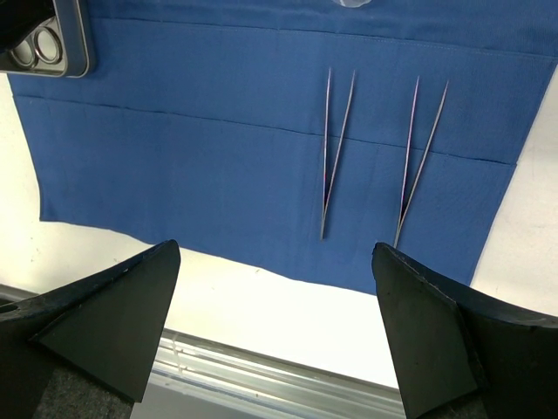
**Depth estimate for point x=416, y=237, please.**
10.3 in

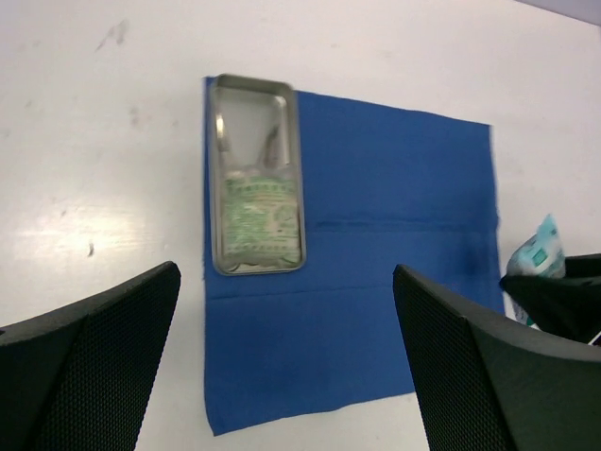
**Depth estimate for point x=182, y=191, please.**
14.5 in

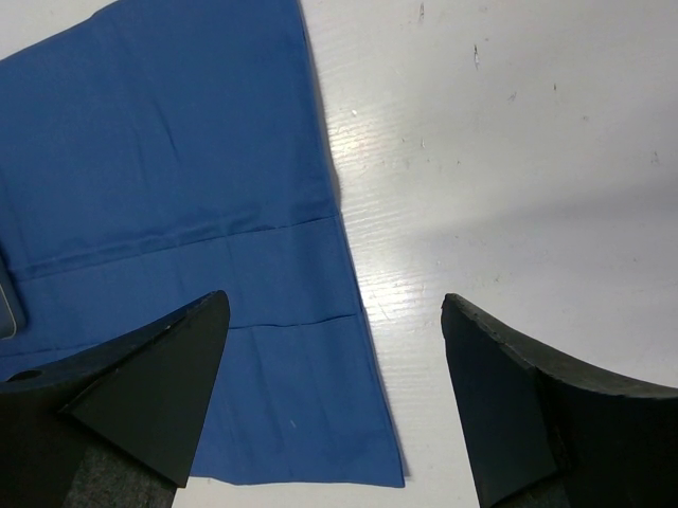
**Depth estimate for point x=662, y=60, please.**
7.6 in

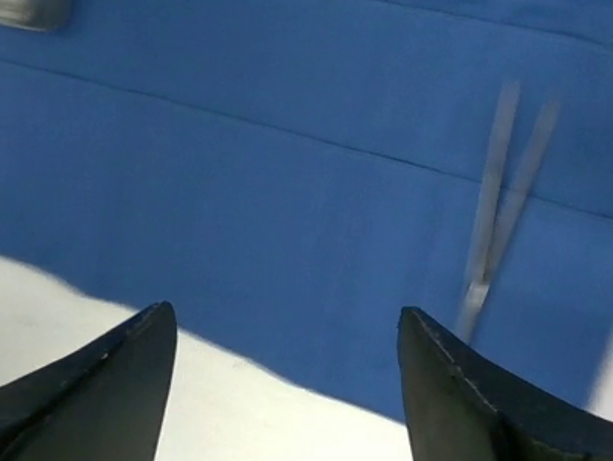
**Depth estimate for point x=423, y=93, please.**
10.6 in

